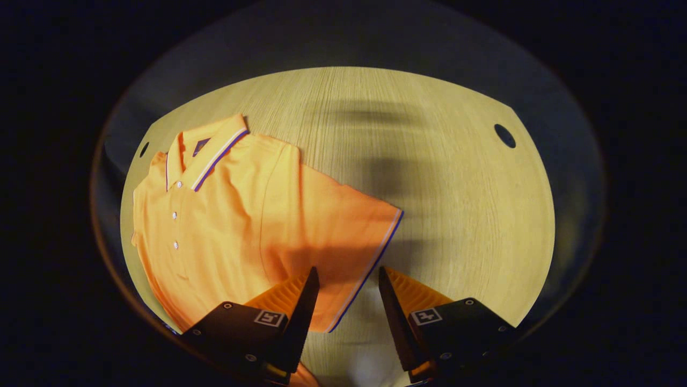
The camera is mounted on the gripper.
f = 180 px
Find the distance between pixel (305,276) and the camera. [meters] Roughly 0.124 meters from the viewpoint.
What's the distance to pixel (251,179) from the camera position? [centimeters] 16.0 centimeters.
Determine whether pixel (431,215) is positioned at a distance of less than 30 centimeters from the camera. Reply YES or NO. YES
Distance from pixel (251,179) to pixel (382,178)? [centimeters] Around 13.4 centimeters.
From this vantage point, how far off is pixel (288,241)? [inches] That's 5.6 inches.
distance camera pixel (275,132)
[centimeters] It's about 18.0 centimeters away.
